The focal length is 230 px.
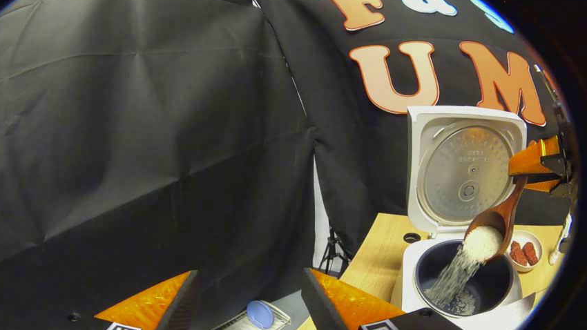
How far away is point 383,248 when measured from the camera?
1.951 ft

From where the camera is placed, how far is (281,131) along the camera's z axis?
0.878 metres

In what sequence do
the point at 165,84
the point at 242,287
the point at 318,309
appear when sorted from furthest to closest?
1. the point at 242,287
2. the point at 165,84
3. the point at 318,309

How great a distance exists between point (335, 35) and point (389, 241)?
949mm

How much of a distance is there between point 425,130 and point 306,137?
73.1 cm

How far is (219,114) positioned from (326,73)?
1.879 feet

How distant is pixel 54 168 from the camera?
244 millimetres

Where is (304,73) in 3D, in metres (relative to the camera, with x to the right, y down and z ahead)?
(0.069, -0.484, 0.958)

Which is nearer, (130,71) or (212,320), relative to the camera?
(130,71)

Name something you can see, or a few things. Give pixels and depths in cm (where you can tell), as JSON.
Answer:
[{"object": "wooden spoon", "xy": [492, 228]}, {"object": "blue lid", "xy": [259, 314], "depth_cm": 92.2}, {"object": "white rice cooker", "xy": [412, 264], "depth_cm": 30.2}]

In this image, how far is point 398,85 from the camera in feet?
2.426

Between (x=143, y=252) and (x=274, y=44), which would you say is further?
(x=274, y=44)

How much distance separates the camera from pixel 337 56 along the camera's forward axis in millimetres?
872

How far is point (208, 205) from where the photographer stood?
57.3 centimetres

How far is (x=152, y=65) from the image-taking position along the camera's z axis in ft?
1.463

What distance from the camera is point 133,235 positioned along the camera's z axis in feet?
1.254

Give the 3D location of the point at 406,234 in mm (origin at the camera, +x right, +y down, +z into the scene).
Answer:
(394, 246, 646)

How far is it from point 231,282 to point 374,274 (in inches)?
20.60
